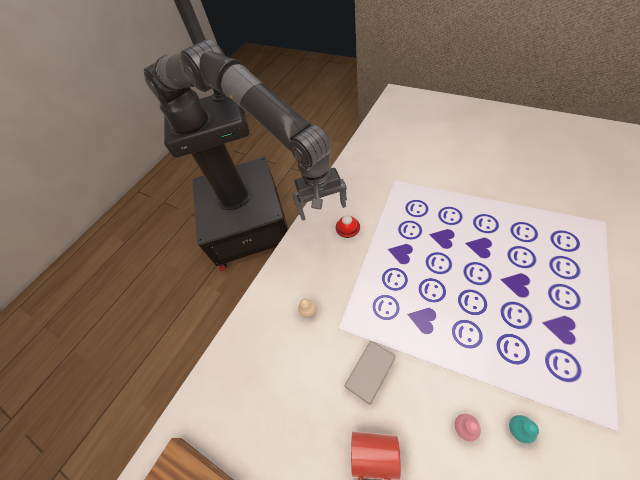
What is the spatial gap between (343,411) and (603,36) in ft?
5.631

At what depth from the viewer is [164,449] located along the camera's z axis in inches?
27.40

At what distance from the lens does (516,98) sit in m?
1.582

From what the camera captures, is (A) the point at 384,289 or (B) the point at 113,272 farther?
(B) the point at 113,272

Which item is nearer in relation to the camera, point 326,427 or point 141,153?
point 326,427

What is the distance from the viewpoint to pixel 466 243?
92.0cm

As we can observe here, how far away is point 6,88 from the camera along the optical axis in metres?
1.581

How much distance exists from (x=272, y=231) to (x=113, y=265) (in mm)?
1106

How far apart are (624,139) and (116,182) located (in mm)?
2768

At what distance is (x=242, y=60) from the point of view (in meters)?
3.213

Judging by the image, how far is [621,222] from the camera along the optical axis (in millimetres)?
895

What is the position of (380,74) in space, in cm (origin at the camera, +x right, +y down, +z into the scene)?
(35.7, -97.7, 183.3)

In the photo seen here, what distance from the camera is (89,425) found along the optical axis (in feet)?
4.809

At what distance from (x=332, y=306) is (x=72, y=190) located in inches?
80.72

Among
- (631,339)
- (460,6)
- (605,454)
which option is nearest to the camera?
(605,454)

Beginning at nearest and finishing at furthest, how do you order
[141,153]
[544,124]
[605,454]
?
[605,454]
[544,124]
[141,153]

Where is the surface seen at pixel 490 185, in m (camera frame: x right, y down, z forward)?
(0.565, -0.181, 1.028)

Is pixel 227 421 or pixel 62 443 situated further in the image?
pixel 62 443

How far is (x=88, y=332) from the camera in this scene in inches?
68.25

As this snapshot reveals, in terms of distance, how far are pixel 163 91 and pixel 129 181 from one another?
1.502 metres

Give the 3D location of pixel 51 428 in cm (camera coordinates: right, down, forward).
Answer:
(-128.1, 89.9, 148.1)

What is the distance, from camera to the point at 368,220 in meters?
1.016

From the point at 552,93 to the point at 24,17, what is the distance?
8.613 feet
